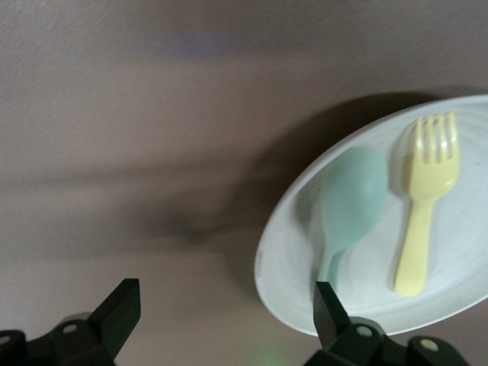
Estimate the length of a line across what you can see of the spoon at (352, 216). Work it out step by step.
Actual size ≈ 3.2 cm
Edges: (319, 211), (376, 221)
Size in the image = √((376 - 319)² + (221 - 211)²) = 58 px
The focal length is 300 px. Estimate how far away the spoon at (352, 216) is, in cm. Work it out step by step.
Distance = focal length · actual size / size in the image = 300 · 3.2 / 58 = 16.6 cm
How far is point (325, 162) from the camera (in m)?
0.147
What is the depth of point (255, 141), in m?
0.156
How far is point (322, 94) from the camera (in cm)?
14.7
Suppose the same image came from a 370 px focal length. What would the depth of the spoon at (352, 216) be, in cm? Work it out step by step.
Distance = focal length · actual size / size in the image = 370 · 3.2 / 58 = 20.4 cm
